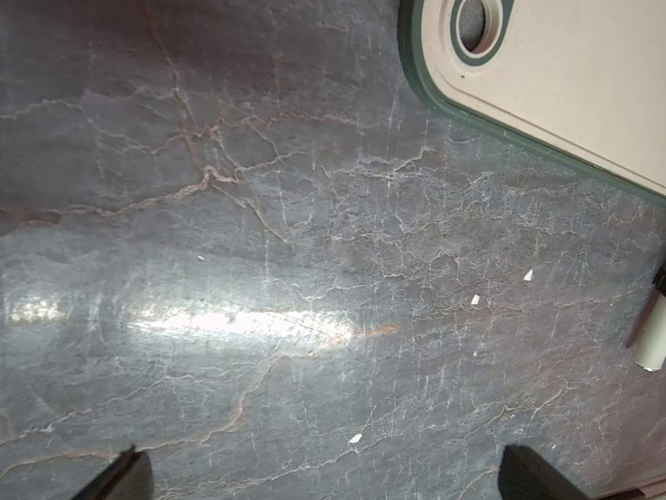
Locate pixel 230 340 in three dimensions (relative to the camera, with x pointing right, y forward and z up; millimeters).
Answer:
(-50, 177, -42)

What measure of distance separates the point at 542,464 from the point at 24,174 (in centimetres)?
17.3

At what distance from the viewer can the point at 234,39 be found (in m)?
0.138

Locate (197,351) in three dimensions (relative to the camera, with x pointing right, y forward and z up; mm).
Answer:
(-64, 171, -45)

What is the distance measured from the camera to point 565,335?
31.0 cm

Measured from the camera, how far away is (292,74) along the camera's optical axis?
0.151m

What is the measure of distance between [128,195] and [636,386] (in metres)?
0.525

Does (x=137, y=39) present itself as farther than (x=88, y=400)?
No

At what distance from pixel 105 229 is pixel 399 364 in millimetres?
177

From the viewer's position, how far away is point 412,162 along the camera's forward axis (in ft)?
0.620

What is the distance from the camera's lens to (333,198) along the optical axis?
17.7 centimetres

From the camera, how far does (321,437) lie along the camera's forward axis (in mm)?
225

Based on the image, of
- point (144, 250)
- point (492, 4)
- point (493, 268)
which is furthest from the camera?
point (493, 268)

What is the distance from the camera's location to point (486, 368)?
0.907 ft

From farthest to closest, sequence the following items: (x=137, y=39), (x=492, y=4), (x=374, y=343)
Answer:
1. (x=374, y=343)
2. (x=492, y=4)
3. (x=137, y=39)

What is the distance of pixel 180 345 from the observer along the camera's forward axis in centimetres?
16.7

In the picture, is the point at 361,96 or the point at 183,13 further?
the point at 361,96

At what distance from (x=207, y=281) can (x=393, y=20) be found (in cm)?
13.4

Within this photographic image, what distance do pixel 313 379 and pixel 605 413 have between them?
0.376m

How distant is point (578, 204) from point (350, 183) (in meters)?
0.182

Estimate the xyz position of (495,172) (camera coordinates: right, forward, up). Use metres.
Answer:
(0.095, 0.217, 0.042)

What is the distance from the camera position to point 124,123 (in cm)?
13.2
